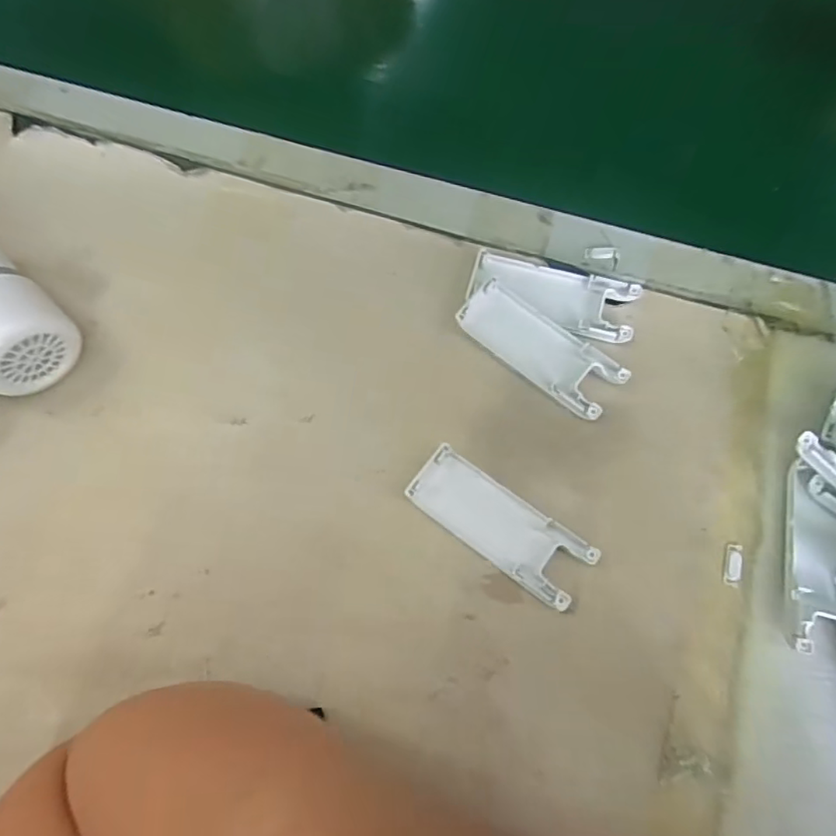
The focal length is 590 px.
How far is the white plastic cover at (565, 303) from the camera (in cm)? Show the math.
Opposite edges: (467, 291), (633, 330)
Physical size ≈ 10.9 cm
Size in the image = √((633 − 467)² + (330 − 291)²) = 171 px
Distance = focal length × physical size / size in the image = 590 × 10.9 / 171 = 37.6 cm
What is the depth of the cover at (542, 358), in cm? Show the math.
Opposite edges: (457, 311), (602, 411)
Physical size ≈ 10.8 cm
Size in the image = √((602 − 457)² + (411 − 311)²) = 176 px
Distance = focal length × physical size / size in the image = 590 × 10.8 / 176 = 36.2 cm
